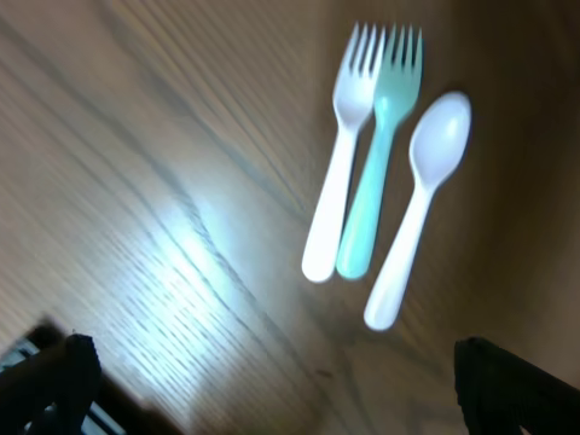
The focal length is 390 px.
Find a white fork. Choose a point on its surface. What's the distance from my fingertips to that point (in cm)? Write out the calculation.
Where the fingertips would meet: pixel (266, 357), depth ≈ 9.5 cm
White fork: pixel (357, 76), depth ≈ 23.6 cm
Forward = object depth − fingertip depth = 23.6 − 9.5 = 14.1 cm
Right of the fingertips ≈ 5.3 cm
Down from the fingertips ≈ -11.9 cm
Distance = √(forward² + right² + down²) = √(14.1² + 5.3² + (-11.9)²) = 19.2 cm
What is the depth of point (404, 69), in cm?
23.1
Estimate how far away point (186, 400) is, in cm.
30.5
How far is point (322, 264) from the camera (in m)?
0.267
